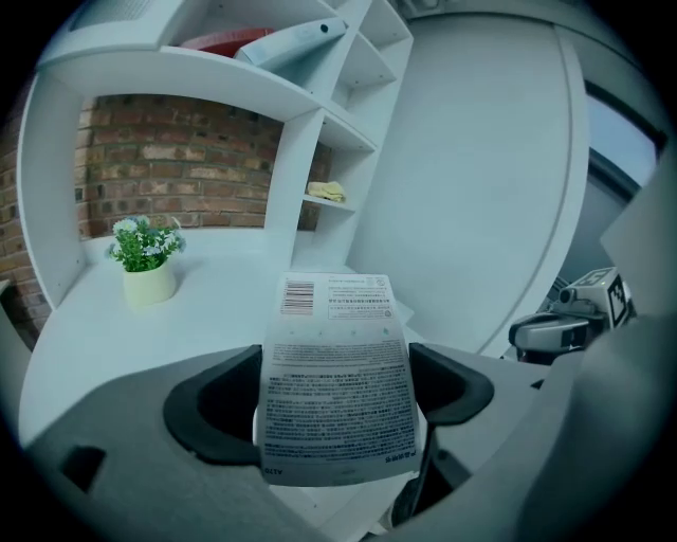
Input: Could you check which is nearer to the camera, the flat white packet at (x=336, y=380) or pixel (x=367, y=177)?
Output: flat white packet at (x=336, y=380)
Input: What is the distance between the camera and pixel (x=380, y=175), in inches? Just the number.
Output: 32.9
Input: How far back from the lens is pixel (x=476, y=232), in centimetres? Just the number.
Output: 56.0
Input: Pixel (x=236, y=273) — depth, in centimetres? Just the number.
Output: 42.9
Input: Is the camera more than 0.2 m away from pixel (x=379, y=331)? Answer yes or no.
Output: No.
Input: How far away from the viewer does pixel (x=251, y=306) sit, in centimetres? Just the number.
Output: 34.1
